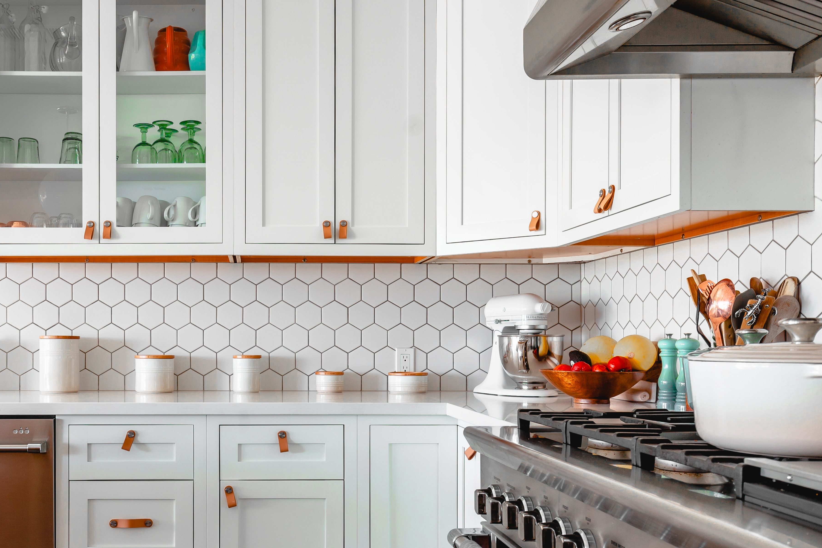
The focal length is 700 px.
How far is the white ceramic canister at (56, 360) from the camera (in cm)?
249.4
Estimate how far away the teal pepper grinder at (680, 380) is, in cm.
178.3
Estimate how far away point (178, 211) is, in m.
2.426
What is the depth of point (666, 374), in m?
1.821
